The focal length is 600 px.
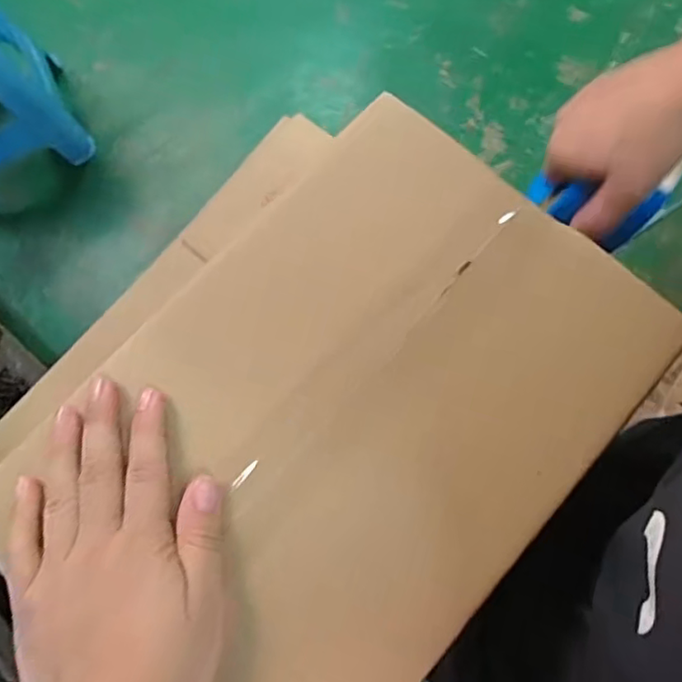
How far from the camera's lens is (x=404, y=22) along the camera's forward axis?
4.760 feet

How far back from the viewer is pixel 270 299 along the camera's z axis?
32.7 centimetres

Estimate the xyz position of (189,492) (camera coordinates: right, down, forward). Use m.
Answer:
(-0.075, 0.074, 0.311)

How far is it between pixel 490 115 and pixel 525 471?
1.261m

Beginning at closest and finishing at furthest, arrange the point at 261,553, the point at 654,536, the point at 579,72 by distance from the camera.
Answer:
1. the point at 654,536
2. the point at 261,553
3. the point at 579,72

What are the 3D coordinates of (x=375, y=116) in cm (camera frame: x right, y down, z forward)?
(2.2, -13.7, 34.8)

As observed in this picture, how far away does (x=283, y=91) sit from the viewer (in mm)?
1469

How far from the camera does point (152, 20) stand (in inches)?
56.07

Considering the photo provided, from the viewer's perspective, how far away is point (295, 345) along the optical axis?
0.324 meters

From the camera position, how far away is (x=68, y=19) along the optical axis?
1457 millimetres

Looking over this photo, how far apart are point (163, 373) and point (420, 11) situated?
1433 millimetres

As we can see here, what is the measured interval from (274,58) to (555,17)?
0.719 meters

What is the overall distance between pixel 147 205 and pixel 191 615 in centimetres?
132.8

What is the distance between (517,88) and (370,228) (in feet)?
4.090

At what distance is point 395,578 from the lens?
31.2 cm

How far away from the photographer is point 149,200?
4.804 feet

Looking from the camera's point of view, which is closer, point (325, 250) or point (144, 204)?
point (325, 250)

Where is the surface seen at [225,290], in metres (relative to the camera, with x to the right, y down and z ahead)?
(-0.062, -0.029, 0.327)

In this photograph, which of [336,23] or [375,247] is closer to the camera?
[375,247]

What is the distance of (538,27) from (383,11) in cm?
39.4

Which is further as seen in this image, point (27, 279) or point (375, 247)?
point (27, 279)

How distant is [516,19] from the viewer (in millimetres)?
1399

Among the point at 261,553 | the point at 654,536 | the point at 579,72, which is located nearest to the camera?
the point at 654,536
